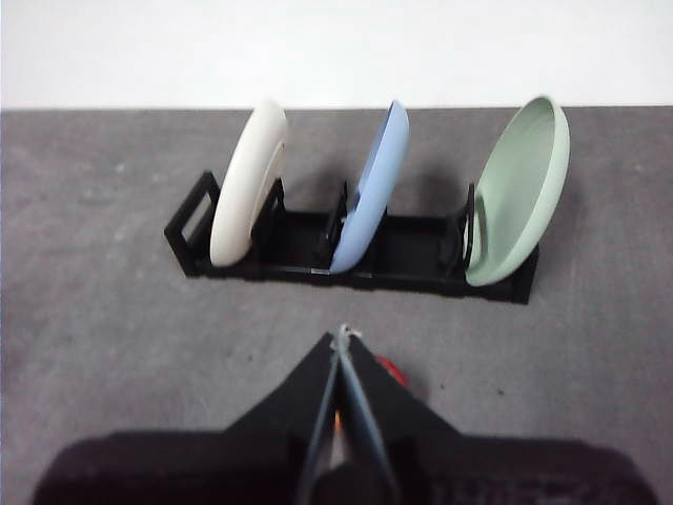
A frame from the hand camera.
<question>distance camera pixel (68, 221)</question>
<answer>27.3 inches</answer>
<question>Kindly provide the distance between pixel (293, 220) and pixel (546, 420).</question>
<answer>14.7 inches</answer>
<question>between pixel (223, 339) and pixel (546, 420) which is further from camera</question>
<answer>pixel (223, 339)</answer>
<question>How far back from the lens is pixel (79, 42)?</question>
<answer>33.5 inches</answer>
